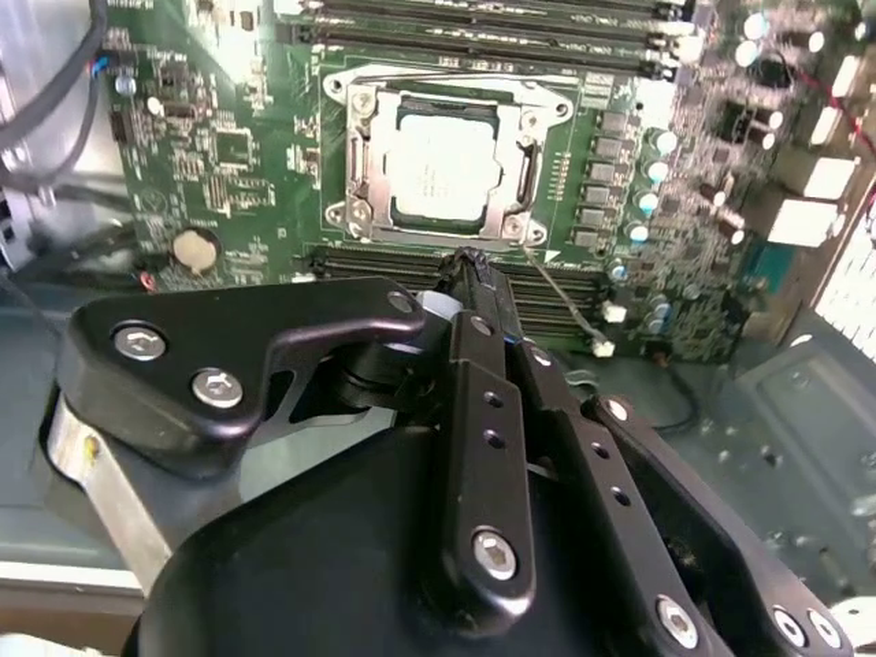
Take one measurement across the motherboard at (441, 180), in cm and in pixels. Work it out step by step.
Real size ~ 30.9 cm
Edge pixels: (126, 180), (847, 180)
Size in the image = 847 - 126 = 721 px
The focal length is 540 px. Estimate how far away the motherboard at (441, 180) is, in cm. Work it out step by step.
Depth = focal length * real size / size in the image = 540 * 30.9 / 721 = 23.1 cm
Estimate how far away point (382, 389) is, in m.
0.114
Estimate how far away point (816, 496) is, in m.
0.186
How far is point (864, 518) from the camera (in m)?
0.168
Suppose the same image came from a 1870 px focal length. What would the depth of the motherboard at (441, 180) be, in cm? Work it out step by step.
Depth = focal length * real size / size in the image = 1870 * 30.9 / 721 = 80.1 cm
